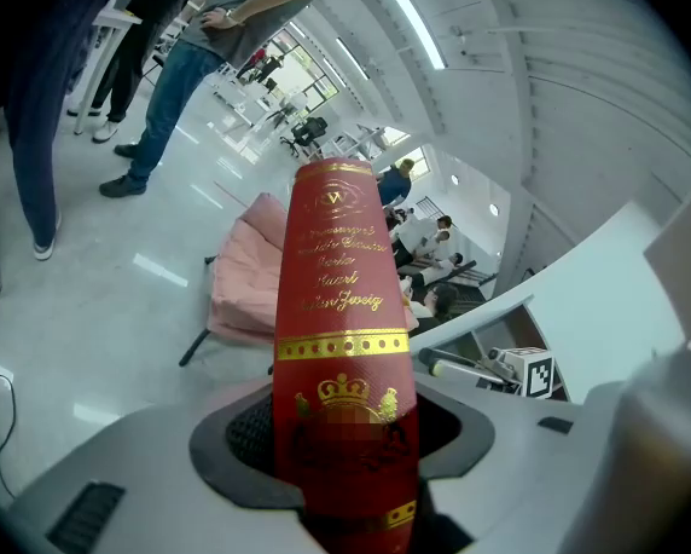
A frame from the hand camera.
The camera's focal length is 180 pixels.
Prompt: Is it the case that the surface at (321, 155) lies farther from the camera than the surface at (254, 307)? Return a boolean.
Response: true

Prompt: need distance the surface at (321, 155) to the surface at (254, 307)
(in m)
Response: It's about 4.81 metres.

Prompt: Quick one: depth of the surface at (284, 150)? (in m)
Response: That's 3.57 metres.

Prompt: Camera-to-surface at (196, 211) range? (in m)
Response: About 1.02 metres from the camera.

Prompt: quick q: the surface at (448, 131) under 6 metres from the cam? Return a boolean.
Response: true

